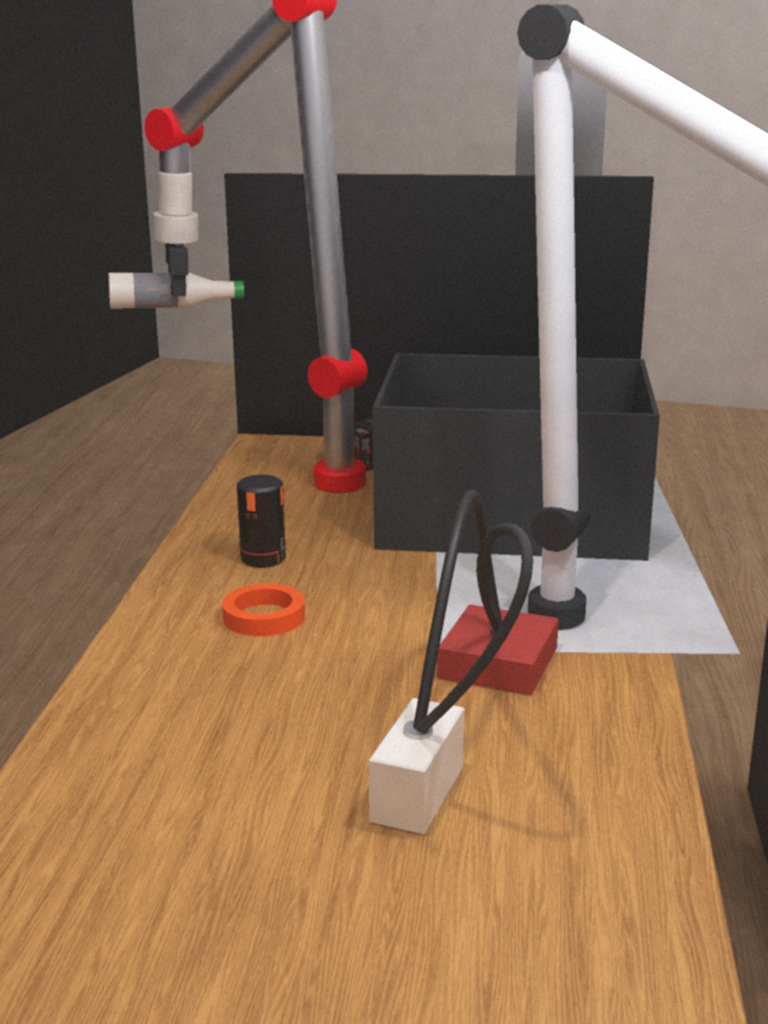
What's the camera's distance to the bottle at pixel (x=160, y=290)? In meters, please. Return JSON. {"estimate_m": 2.16}
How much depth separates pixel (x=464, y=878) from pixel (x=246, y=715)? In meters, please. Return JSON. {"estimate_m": 0.27}
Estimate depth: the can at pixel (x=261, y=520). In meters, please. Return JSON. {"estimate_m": 1.77}
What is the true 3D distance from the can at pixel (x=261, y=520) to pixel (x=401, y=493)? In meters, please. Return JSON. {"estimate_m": 0.21}
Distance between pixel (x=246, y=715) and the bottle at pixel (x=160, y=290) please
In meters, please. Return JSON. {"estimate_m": 0.98}
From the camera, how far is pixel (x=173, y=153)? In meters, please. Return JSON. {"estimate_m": 2.08}
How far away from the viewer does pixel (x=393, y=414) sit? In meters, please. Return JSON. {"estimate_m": 1.78}
